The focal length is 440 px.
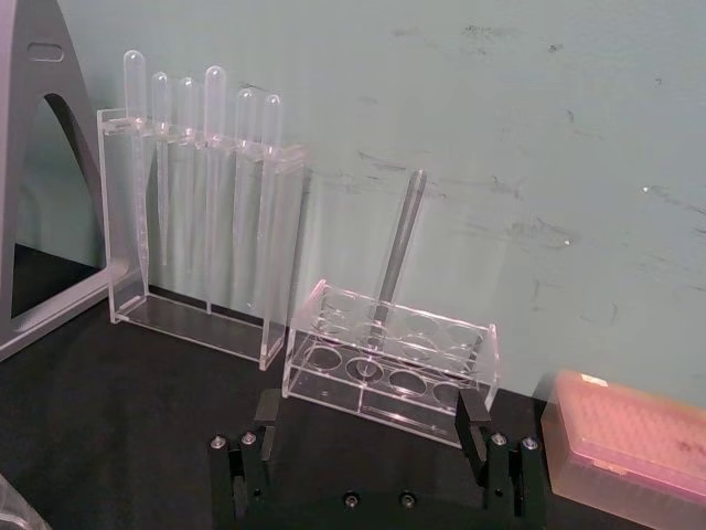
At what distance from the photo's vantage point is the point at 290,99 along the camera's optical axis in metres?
0.356

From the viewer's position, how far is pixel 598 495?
0.974 ft

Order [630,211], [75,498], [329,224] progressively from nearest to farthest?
[75,498] < [630,211] < [329,224]

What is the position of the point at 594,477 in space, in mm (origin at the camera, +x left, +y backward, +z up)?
(-164, -290, -143)

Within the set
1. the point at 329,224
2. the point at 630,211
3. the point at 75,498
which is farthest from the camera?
the point at 329,224

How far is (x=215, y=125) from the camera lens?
1.059 feet

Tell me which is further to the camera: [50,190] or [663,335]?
[50,190]

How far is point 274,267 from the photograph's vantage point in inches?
15.72

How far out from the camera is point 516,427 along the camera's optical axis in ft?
1.196

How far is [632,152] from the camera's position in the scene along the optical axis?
305mm

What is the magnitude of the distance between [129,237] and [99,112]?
0.365ft

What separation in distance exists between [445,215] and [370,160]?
77 mm

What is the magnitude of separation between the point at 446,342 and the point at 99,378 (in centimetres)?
28.9

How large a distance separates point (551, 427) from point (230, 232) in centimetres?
32.6

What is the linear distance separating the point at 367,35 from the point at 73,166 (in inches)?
12.93

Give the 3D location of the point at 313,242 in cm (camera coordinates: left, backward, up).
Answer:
(3.4, -40.2, 2.1)

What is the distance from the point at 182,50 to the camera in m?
0.364

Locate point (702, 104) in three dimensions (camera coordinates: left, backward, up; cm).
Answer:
(-23.2, -28.4, 10.6)

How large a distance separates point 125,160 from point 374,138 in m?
0.206

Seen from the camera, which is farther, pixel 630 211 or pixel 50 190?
pixel 50 190

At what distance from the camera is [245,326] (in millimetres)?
420

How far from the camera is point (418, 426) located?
1.117 feet
